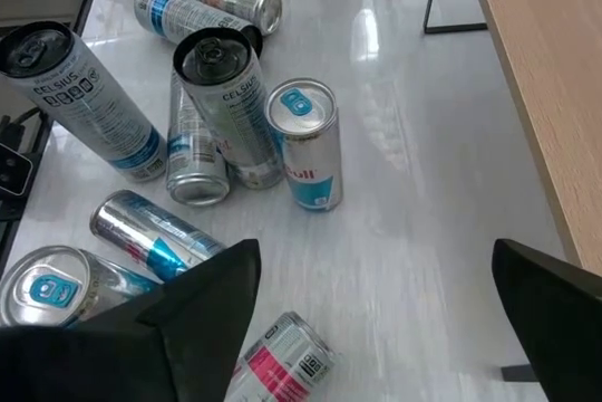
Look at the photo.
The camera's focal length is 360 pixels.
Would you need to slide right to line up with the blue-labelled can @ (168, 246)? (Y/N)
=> N
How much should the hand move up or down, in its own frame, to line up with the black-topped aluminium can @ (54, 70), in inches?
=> Move the gripper 2.0 in up.
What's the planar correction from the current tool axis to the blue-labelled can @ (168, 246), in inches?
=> Shift 6.2 in to the left and 3.4 in down.
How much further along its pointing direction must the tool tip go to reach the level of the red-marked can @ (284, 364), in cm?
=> 9.9 cm forward.
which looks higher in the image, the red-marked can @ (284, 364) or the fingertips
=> The fingertips are higher in the image.
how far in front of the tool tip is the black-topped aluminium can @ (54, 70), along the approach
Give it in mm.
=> That'd be 167 mm.
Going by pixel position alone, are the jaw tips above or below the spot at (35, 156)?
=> The jaw tips appear below the spot at (35, 156) in the photo.
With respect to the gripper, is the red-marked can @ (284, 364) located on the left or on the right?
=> Left, that's it.
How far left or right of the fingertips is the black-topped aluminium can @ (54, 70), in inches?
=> Maybe 8.4 in to the left.
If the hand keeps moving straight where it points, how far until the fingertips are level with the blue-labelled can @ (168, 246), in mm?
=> 171 mm more.
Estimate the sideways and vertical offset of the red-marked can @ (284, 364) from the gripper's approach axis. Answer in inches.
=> The sideways and vertical offset from the gripper's axis to the red-marked can @ (284, 364) is 2.1 in to the left and 5.5 in down.
